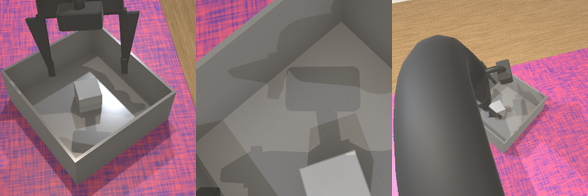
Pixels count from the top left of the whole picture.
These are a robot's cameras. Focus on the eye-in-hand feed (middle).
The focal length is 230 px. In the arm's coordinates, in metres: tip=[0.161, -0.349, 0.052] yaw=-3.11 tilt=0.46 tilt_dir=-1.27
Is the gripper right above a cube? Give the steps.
Cube: pixel (336, 180)
Spot straight below the gripper: (334, 185)
Error right in the image ~ 0.001 m
Error up in the image ~ 0.002 m
Image right, in the arm's axes = (cos(yaw), sin(yaw)) = (cos(-3.11), sin(-3.11)) = (-1.000, -0.032)
Image up, in the arm's axes = (-sin(yaw), cos(yaw)) = (0.032, -1.000)
Move = error right * image right + error up * image up = 0.001 * (-1.000, -0.032) + 0.002 * (0.032, -1.000) = (-0.001, -0.002) m
New position = tip + move = (0.161, -0.349) + (-0.001, -0.002) = (0.160, -0.351) m
Distance to move = sqrt((-0.001)**2 + (-0.002)**2) = 0.002 m
Lined up (within 0.02 m)? 0.002 < 0.02, so yes
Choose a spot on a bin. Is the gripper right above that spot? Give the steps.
Bin: pixel (321, 101)
Spot straight below the gripper: (334, 185)
Error right in the image ~ -0.011 m
Error up in the image ~ 0.061 m
Image right, in the arm's axes = (cos(yaw), sin(yaw)) = (cos(-3.11), sin(-3.11)) = (-1.000, -0.032)
Image up, in the arm's axes = (-sin(yaw), cos(yaw)) = (0.032, -1.000)
Move = error right * image right + error up * image up = -0.011 * (-1.000, -0.032) + 0.061 * (0.032, -1.000) = (0.013, -0.061) m
New position = tip + move = (0.161, -0.349) + (0.013, -0.061) = (0.174, -0.410) m
Distance to move = sqrt(0.013**2 + (-0.061)**2) = 0.062 m
Lined up (within 0.02 m)? 0.062 >= 0.02, so no
